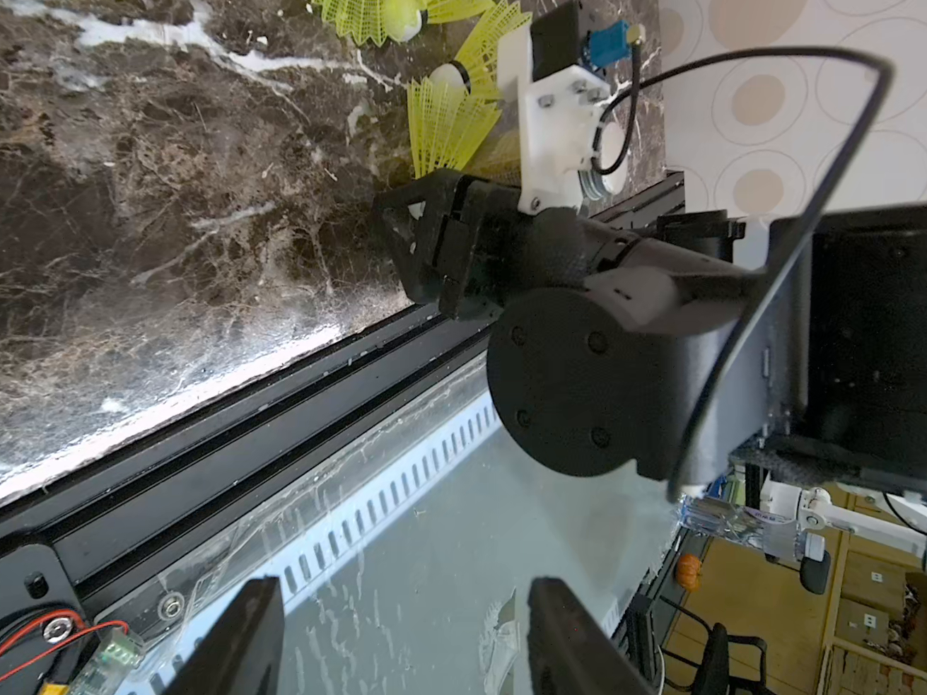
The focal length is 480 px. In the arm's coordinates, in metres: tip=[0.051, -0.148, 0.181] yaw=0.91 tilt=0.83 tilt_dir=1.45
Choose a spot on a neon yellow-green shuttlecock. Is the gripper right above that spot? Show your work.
Neon yellow-green shuttlecock: pixel (454, 117)
Going straight down, the gripper lands at: (145, 422)
Gap right in the image ≈ 0.169 m
Gap up in the image ≈ 0.158 m
Image right, in the arm's axes = (cos(yaw), sin(yaw)) = (cos(0.91), sin(0.91)) = (0.614, 0.790)
Image up, in the arm's axes = (-sin(yaw), cos(yaw)) = (-0.790, 0.614)
Move = gap right × image right + gap up × image up = 0.169 × (0.614, 0.790) + 0.158 × (-0.790, 0.614) = (-0.021, 0.231) m
Goal = tip + move = (0.051, -0.148) + (-0.021, 0.231) = (0.030, 0.083) m
Distance to move = √((-0.021)² + 0.231²) = 0.232 m
Lined up (within 0.02 m)? 0.232 ≥ 0.02, so no
